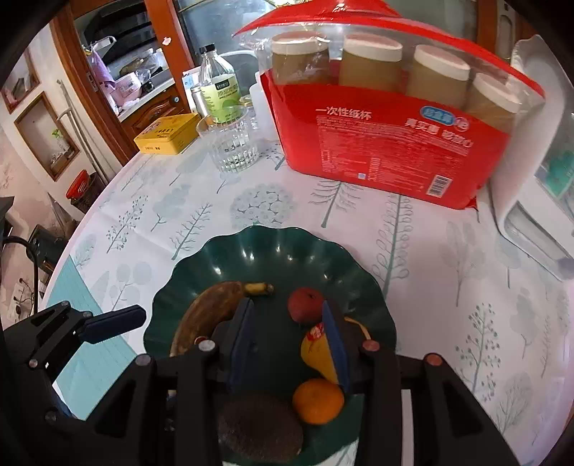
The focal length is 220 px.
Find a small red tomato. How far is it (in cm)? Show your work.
Location: (305, 301)
Edge pixels: (302, 324), (308, 287)
Apparent size = sqrt((308 - 302)^2 + (324 - 287)^2) = 37 px
Physical size ≈ 3.3 cm
Depth = focal length * physical size / apparent size = 220 * 3.3 / 37 = 19.6 cm
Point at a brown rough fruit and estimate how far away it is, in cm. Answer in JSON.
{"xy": [258, 426], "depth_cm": 10.9}
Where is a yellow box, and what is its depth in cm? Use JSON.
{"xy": [168, 134], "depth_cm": 36.5}
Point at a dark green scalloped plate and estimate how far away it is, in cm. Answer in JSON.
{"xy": [287, 257], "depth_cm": 22.2}
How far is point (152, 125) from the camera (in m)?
0.433
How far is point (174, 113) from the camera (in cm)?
115.3
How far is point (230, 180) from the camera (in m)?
0.320
